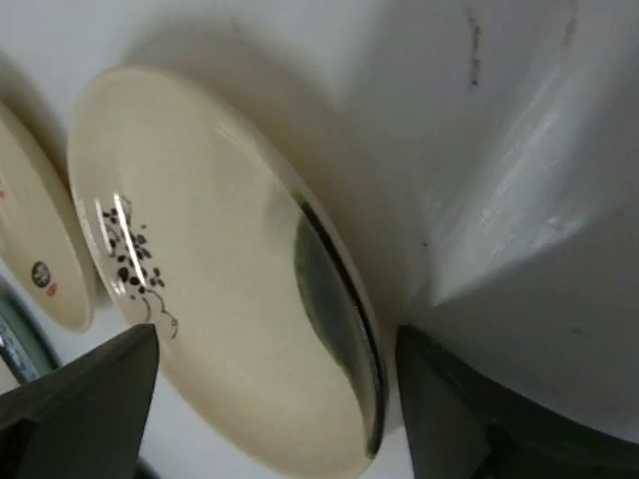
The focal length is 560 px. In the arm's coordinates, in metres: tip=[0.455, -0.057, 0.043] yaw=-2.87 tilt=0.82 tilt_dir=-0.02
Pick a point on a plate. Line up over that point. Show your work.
Plate: pixel (214, 249)
Where the gripper would land: (323, 306)
Gap right in the picture ≈ -0.055 m
Gap up in the picture ≈ -0.008 m, after correcting for the viewing angle (in raw pixels, the point is above the landing spot)
Picture right, in the arm's axes = (cos(yaw), sin(yaw)) = (cos(-2.87), sin(-2.87)) = (-0.963, -0.268)
Picture up, in the arm's axes = (-sin(yaw), cos(yaw)) = (0.268, -0.963)
Move = gap right × picture right + gap up × picture up = -0.055 × (-0.963, -0.268) + (-0.008) × (0.268, -0.963) = (0.051, 0.022) m
Target = tip + move = (0.455, -0.057) + (0.051, 0.022) = (0.506, -0.035) m
Distance to move = √(0.051² + 0.022²) = 0.056 m
Lined up before moving (within 0.02 m)? 0.056 ≥ 0.02, so no
